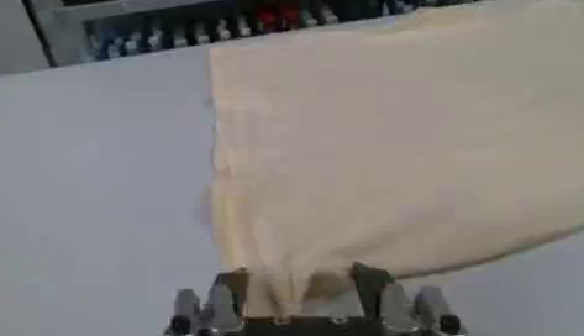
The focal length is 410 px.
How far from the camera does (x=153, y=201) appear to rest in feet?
0.991

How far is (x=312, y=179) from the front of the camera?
0.997ft

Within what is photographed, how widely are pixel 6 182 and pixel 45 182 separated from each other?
0.037 metres

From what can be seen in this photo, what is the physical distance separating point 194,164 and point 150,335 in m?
0.159

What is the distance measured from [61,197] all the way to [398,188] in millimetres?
259

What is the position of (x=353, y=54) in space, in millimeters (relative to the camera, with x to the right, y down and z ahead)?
(74, -136, 498)

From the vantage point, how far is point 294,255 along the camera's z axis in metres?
0.244

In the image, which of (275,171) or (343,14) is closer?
(275,171)

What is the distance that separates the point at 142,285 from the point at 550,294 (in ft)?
0.737

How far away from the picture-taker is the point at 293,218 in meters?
0.272

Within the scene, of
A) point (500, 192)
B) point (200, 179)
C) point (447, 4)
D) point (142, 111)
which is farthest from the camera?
point (447, 4)

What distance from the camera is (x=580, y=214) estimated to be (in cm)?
25.9

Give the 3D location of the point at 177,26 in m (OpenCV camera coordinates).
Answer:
(-0.402, -0.492, 1.420)

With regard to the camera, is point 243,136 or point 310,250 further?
point 243,136

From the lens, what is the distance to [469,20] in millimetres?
570

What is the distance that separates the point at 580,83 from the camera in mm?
407

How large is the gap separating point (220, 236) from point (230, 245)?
12 millimetres

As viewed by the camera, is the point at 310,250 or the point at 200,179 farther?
the point at 200,179

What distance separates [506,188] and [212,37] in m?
1.226

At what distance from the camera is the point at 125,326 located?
213mm

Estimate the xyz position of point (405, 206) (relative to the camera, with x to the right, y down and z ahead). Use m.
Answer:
(0.075, 0.026, 0.272)

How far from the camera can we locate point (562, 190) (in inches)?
10.82

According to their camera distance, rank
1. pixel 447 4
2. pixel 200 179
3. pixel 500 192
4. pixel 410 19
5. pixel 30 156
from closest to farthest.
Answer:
pixel 500 192 < pixel 200 179 < pixel 30 156 < pixel 410 19 < pixel 447 4
